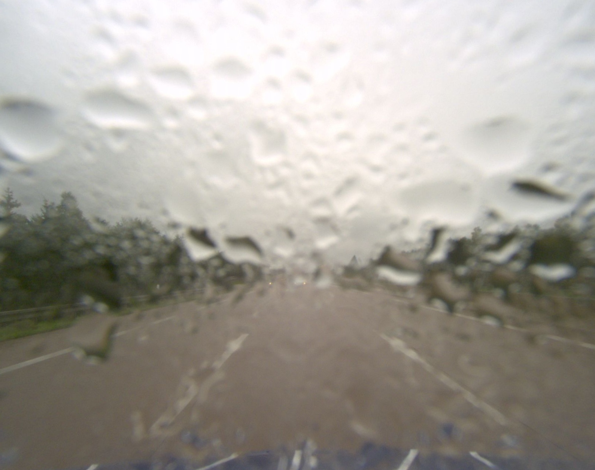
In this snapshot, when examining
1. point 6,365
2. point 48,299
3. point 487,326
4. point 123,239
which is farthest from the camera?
point 123,239

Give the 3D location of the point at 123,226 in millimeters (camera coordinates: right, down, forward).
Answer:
(-24652, -978, 48765)

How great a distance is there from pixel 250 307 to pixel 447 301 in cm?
1011

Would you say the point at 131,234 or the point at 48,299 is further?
the point at 131,234

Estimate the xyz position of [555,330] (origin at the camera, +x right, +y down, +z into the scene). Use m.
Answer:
(6.64, 2.47, 8.50)

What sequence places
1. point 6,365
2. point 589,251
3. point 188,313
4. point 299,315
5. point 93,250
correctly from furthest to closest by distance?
point 589,251
point 93,250
point 188,313
point 299,315
point 6,365

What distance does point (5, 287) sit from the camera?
27094 mm

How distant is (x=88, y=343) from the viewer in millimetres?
9142

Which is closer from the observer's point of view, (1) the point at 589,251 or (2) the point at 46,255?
(2) the point at 46,255

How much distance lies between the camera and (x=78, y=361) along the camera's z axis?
7.11m

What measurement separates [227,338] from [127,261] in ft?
126

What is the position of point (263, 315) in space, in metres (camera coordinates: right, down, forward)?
(-1.47, 3.51, 14.28)

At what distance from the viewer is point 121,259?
4514cm

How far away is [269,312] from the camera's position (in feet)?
51.7

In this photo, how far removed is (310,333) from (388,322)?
331 centimetres

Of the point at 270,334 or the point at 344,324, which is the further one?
the point at 344,324

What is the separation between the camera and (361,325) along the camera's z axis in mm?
10860

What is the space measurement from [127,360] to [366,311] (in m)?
10.7

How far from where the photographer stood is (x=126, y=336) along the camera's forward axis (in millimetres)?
10119

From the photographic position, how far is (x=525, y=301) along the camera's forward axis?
10110 millimetres

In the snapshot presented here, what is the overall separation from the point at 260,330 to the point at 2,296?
2765cm

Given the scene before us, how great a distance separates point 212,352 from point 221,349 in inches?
11.4

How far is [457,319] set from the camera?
1137 centimetres
